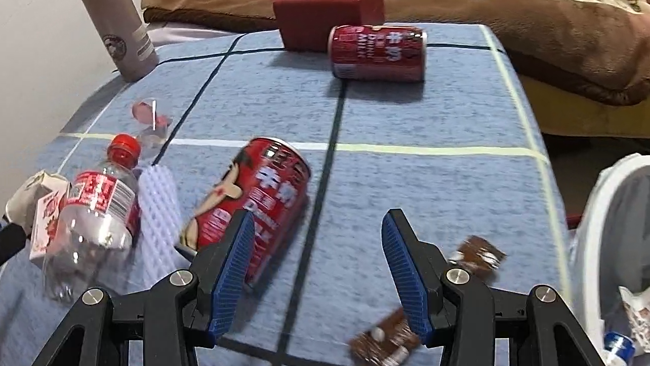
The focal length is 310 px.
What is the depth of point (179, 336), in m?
0.055
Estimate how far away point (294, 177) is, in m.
0.175
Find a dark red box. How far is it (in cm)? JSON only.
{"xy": [323, 2], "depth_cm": 28.7}
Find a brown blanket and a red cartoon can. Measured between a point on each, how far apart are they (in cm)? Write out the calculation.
Brown blanket: at (562, 15), depth: about 40.4 cm
Red cartoon can: at (267, 178), depth: about 16.5 cm
Gap in the image plane: about 54.3 cm
Depth gap = 40.4 - 16.5 = 23.9 cm
Straight-line distance = sqrt(gap in the image plane^2 + depth gap^2) = sqrt(54.3^2 + 23.9^2) = 59.3 cm
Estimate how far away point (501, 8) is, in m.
0.443
